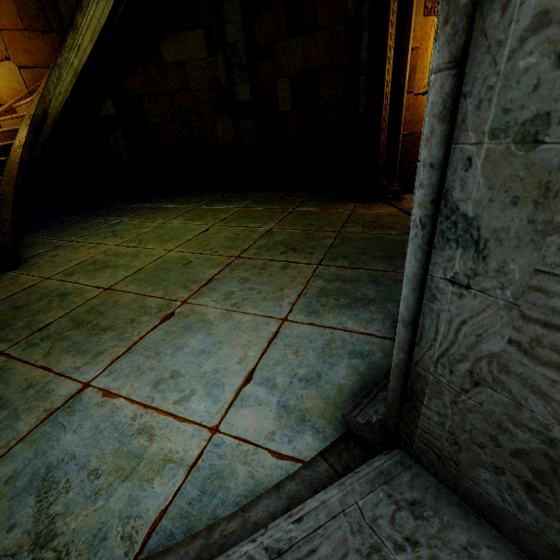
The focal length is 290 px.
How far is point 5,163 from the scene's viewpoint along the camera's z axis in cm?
469

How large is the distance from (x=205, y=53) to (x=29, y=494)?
8.56 m

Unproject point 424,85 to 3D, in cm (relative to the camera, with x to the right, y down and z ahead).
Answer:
(252, -340, 521)

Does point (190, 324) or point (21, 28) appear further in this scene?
point (21, 28)

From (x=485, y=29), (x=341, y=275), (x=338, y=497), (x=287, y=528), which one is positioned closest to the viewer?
(x=485, y=29)

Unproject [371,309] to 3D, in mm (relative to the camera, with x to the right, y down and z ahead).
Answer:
(817, 267, 2640)

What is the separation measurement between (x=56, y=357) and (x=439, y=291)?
2.88 m

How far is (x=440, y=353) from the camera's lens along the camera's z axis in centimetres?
94

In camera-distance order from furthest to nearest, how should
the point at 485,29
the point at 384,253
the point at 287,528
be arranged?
1. the point at 384,253
2. the point at 287,528
3. the point at 485,29

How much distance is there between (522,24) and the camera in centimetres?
55

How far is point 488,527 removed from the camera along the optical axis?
1018 mm

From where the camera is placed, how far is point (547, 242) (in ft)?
2.06

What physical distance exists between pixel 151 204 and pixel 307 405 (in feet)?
22.1

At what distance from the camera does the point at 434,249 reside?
0.84m

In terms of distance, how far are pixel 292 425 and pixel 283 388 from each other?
0.91 ft

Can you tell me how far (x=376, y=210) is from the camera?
516cm

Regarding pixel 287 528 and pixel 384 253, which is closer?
pixel 287 528

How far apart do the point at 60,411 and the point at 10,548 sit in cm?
77

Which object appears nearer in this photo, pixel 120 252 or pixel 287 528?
pixel 287 528

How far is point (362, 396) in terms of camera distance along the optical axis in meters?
1.72

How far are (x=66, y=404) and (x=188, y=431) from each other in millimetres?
957

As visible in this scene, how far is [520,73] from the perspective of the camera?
0.57 metres

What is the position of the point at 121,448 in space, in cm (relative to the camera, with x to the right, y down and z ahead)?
(-91, 97, 168)
